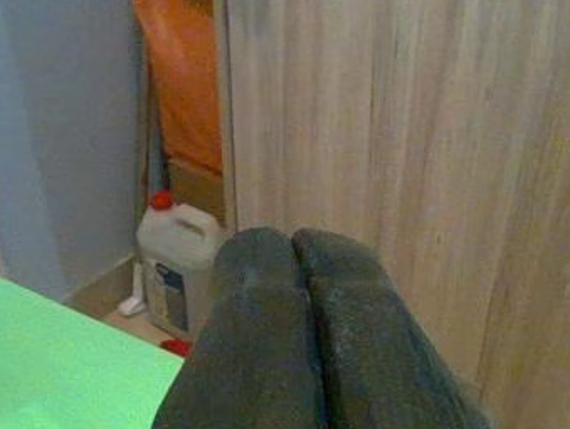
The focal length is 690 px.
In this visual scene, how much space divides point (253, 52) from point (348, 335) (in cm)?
83.0

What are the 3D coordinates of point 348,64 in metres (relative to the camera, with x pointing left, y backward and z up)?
(-0.073, -0.795, 0.173)

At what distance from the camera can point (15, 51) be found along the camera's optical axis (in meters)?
0.99

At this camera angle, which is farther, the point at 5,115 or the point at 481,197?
the point at 5,115

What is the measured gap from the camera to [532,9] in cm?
64.9

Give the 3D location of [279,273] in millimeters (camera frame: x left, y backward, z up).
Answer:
(1, -80, -7)

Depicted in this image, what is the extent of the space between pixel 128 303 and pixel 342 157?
627 millimetres

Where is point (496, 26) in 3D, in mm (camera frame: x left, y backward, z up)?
(-205, -675, 183)

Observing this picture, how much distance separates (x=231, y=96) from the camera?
924 mm

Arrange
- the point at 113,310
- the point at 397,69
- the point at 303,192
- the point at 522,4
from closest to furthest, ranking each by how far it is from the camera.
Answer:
the point at 522,4 < the point at 397,69 < the point at 303,192 < the point at 113,310

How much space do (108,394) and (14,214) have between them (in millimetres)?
715

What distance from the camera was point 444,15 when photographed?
0.70 meters

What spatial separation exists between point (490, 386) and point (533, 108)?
0.38 metres

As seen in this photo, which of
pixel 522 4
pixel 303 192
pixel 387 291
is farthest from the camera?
pixel 303 192

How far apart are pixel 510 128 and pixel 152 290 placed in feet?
2.41

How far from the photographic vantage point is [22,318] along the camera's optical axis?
526 millimetres

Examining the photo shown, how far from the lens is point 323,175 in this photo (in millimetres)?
889

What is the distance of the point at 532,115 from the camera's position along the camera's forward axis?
0.70 m

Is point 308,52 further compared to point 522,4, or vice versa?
point 308,52

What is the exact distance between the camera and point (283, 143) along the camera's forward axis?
907 mm

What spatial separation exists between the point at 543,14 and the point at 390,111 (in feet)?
0.65

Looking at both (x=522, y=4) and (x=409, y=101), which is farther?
(x=409, y=101)

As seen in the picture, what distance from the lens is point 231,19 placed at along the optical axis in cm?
86.7
